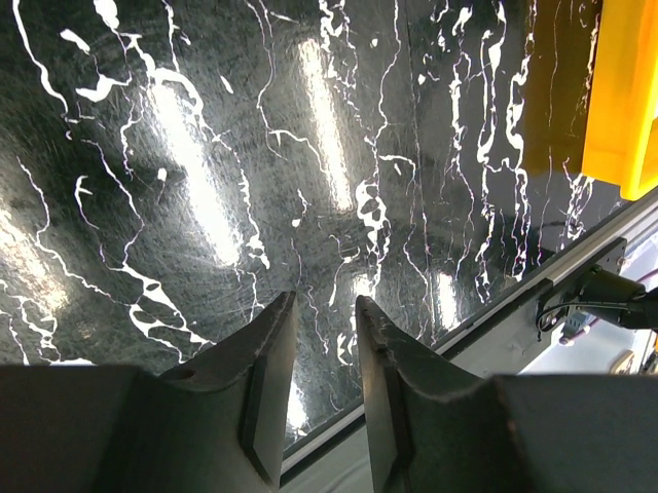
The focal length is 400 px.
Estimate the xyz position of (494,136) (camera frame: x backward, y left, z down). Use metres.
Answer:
(-0.349, -0.143, -0.100)

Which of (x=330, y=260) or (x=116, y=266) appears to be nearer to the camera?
(x=116, y=266)

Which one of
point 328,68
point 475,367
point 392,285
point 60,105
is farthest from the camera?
point 475,367

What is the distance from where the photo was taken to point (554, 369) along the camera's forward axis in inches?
24.28

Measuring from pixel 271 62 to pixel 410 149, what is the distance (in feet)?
0.412

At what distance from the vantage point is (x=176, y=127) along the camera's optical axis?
208mm

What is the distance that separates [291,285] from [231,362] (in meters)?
0.206

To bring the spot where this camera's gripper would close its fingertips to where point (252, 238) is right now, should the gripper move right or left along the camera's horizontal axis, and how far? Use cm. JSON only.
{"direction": "left", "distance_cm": 4.8}

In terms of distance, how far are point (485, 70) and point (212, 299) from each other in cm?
27.1

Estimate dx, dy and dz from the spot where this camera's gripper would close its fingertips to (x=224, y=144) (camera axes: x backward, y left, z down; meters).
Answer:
(-0.076, 0.058, -0.079)

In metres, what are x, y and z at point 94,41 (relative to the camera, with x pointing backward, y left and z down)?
(-0.177, 0.106, -0.094)

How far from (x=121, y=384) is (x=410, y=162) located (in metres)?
0.295

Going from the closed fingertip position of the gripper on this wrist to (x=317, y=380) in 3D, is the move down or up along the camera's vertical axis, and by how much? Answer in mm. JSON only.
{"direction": "down", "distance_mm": 90}

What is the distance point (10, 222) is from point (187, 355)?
0.125 metres

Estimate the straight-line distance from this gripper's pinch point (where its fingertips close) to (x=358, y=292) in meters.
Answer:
0.179

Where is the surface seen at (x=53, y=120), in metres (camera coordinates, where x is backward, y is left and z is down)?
(-0.179, 0.125, -0.059)

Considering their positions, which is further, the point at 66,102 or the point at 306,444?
the point at 306,444

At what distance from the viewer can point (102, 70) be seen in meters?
0.183

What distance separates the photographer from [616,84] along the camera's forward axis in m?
0.380

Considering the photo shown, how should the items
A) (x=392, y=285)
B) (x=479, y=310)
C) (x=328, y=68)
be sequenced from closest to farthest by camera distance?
1. (x=328, y=68)
2. (x=392, y=285)
3. (x=479, y=310)

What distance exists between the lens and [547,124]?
38.7 cm

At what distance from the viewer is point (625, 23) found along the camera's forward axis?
35.5 centimetres

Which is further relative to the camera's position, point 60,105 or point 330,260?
point 330,260

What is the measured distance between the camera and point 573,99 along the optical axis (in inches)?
15.56

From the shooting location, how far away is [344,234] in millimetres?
296

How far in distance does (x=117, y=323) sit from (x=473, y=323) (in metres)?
0.357

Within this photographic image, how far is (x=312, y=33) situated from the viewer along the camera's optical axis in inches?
9.05
